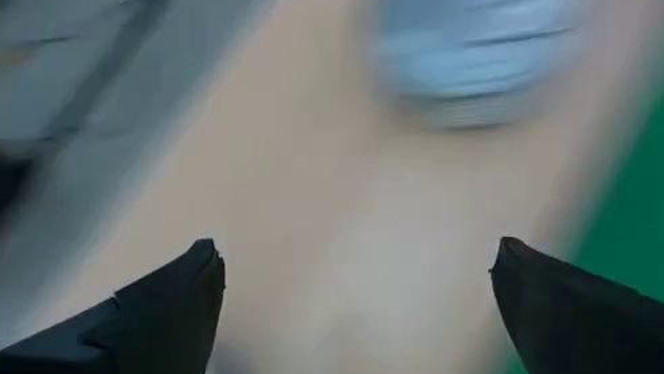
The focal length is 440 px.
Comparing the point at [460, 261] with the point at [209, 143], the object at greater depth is the point at [209, 143].
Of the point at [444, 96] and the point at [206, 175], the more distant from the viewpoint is the point at [206, 175].
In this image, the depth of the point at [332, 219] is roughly 21cm.
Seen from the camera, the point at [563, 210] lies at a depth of 19cm.
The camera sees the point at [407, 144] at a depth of 21cm.
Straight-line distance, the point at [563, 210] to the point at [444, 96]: 7cm.
